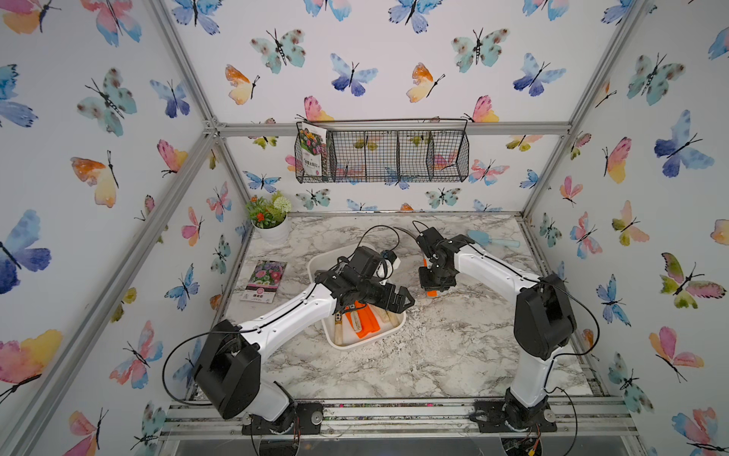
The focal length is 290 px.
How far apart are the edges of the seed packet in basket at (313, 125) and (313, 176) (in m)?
0.159
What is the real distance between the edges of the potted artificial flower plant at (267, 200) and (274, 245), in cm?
18.8
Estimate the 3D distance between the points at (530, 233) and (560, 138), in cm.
40.4
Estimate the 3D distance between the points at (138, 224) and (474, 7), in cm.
98.4
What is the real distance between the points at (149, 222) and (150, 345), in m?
0.312
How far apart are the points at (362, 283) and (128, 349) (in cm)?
55.4
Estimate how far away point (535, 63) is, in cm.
82.7
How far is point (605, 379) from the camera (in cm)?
84.9
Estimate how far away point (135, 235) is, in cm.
65.2
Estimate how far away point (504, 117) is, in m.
0.954
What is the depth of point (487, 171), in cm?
112.6
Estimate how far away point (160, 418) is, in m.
0.746
